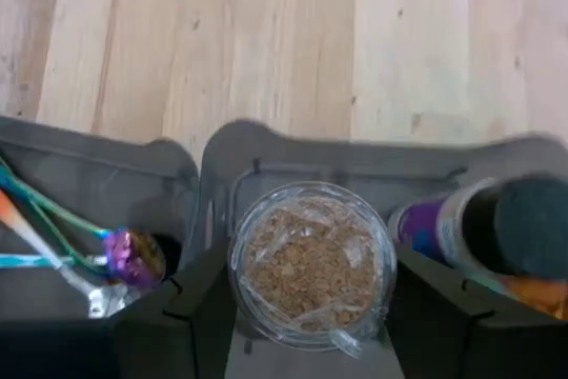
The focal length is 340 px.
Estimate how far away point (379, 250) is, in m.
0.084
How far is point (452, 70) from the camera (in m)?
0.269
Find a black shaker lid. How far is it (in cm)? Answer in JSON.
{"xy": [544, 215], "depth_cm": 13.5}
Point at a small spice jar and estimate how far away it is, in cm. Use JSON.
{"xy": [312, 257], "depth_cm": 8.4}
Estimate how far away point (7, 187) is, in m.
0.235
